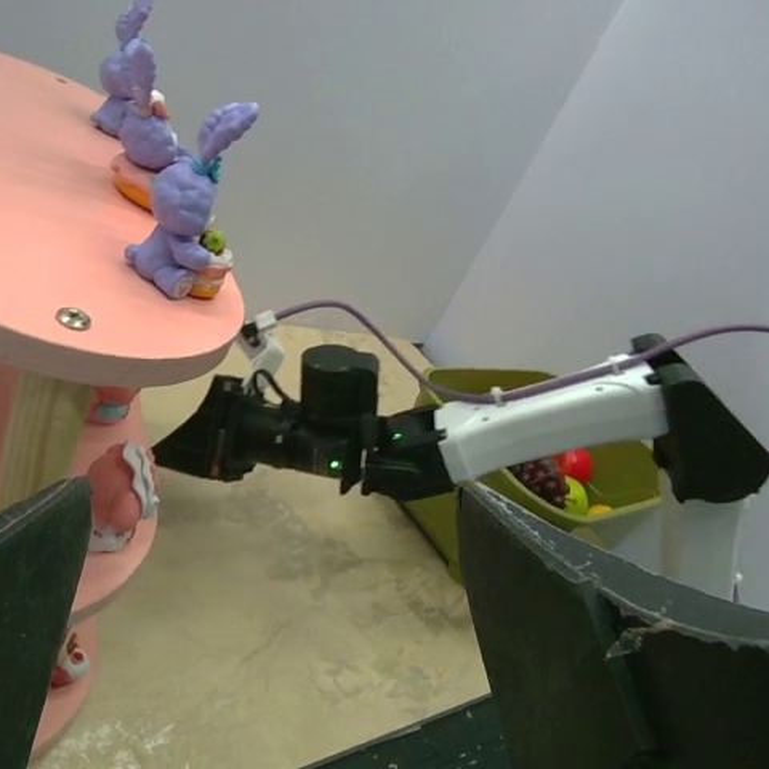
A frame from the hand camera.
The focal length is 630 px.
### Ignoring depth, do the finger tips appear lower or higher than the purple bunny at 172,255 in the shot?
lower

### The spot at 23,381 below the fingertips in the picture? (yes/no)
no

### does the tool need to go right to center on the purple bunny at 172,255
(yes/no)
no

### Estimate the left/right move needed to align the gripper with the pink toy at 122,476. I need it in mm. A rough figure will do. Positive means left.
+92

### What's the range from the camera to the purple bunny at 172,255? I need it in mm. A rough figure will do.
289

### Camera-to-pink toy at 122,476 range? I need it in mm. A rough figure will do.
344

